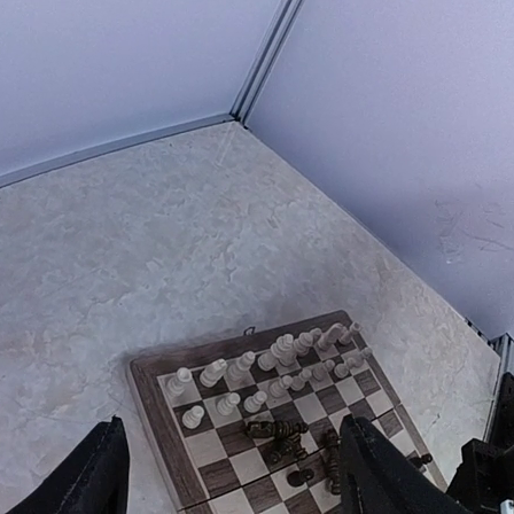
Q1. Whether the small dark pawn at (301,476) is to the gripper's right.
A1. yes

Q2. I need to line up with the board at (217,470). How far sideways? (Unit: metres)
A2. 0.009 to the left

Q3. How far must the end effector move forward until its tips are level with the small dark pawn at (301,476)? (Unit: metres)
A3. 0.131

Q4. What is the depth gap between the gripper fingertips and the board, along the approach direction only? (Unit: metres)
A4. 0.129

